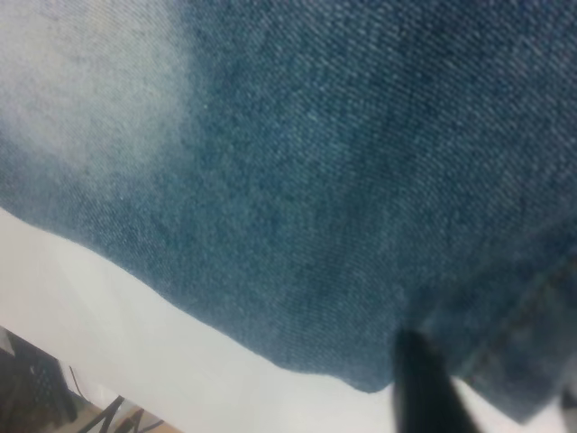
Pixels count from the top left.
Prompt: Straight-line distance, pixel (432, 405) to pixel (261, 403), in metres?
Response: 0.129 metres

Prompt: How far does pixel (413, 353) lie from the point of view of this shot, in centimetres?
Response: 11.1 centimetres

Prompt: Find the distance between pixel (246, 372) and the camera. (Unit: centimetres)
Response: 20.7 centimetres

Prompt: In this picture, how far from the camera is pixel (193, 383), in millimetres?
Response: 230 millimetres

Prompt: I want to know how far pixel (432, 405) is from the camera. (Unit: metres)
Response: 0.092 metres

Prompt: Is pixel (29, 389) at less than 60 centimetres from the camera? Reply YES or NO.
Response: NO

